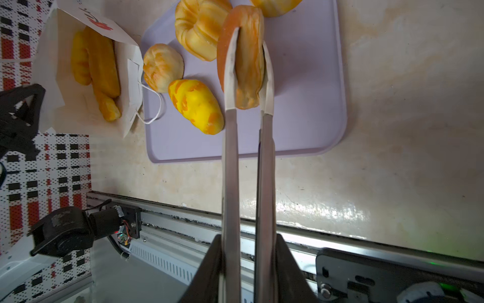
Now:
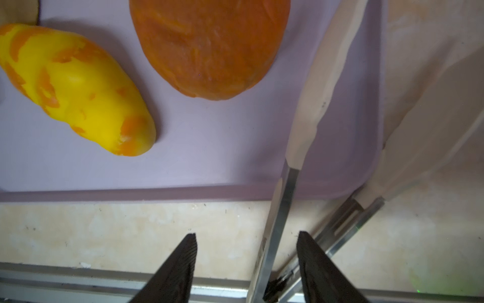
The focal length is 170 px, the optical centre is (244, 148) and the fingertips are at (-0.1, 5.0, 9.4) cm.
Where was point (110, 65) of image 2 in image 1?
[207, 91]
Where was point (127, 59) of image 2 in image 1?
[214, 88]
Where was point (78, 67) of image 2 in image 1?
[195, 93]
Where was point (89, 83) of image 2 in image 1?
[198, 99]
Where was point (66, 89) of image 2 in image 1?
[190, 102]
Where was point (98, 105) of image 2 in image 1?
[201, 108]
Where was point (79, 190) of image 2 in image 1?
[187, 158]
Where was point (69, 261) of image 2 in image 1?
[177, 202]
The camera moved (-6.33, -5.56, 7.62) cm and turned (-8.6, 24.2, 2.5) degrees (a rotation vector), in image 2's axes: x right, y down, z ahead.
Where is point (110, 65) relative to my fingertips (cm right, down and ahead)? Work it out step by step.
Same point in image 1: (207, 91)
Lens distortion: small, but non-square pixels can throw off triangulation
Depth by eye: about 11.9 cm
Right of the camera: about -9.5 cm
Down from the camera: about -5.5 cm
From the fingertips = (right, down, depth) - fingertips = (-9.5, -5.5, 11.9) - (-0.1, 5.0, 9.4) = (-9.4, -10.5, 2.5) cm
Between the fingers? no
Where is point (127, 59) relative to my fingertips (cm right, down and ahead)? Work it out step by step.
Same point in image 1: (214, 88)
Lens distortion: small, but non-square pixels can throw off triangulation
Depth by eye: about 13.4 cm
Right of the camera: about -9.3 cm
Down from the camera: about -6.6 cm
From the fingertips = (right, down, depth) - fingertips = (-9.3, -6.6, 13.4) - (-0.1, 5.0, 9.4) = (-9.2, -11.6, 4.0) cm
Between the fingers? no
